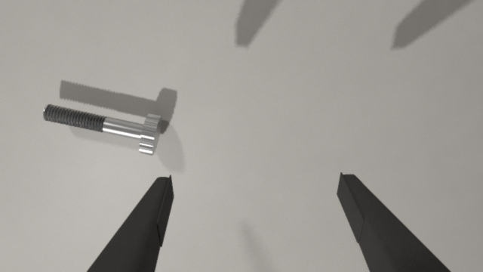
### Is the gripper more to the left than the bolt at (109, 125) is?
No.

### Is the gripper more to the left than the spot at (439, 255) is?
Yes.

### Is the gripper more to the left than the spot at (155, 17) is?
No.

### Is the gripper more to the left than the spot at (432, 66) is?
Yes.

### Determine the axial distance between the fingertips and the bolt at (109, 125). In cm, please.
5.9 cm.

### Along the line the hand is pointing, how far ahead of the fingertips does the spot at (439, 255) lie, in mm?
73 mm.

